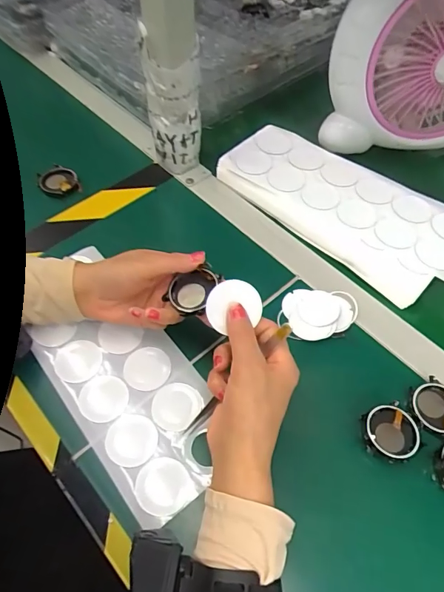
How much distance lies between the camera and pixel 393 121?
1.815 feet

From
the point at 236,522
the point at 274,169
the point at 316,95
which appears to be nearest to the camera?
the point at 236,522

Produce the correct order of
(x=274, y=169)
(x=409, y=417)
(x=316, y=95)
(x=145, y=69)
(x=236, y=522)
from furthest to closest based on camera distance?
1. (x=316, y=95)
2. (x=274, y=169)
3. (x=145, y=69)
4. (x=409, y=417)
5. (x=236, y=522)

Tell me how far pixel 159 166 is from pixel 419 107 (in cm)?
33.7

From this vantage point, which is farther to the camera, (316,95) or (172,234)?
(316,95)

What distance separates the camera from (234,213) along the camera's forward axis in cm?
50.5

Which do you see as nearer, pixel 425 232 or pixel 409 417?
pixel 409 417

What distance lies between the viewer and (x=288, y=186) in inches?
19.11

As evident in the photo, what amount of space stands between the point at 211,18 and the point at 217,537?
651 millimetres

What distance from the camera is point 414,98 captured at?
0.514m

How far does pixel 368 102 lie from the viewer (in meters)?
0.516

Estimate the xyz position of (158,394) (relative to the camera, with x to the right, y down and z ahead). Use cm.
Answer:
(-5.7, 8.9, 37.8)

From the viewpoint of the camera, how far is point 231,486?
0.894 ft

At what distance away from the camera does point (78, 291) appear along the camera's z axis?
14.57 inches

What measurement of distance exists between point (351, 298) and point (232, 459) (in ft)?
0.754

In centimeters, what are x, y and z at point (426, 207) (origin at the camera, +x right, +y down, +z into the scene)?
(23.0, -10.0, 47.4)

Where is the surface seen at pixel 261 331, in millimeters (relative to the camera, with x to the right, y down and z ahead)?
(31, 28, 333)

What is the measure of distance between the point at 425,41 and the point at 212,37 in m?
0.276

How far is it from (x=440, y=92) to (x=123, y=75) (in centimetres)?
39.2

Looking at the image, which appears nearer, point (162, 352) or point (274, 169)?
point (162, 352)

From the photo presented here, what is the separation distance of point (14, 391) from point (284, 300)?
10.56 inches

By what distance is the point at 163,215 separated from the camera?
1.647ft

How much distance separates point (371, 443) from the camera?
34.7 cm
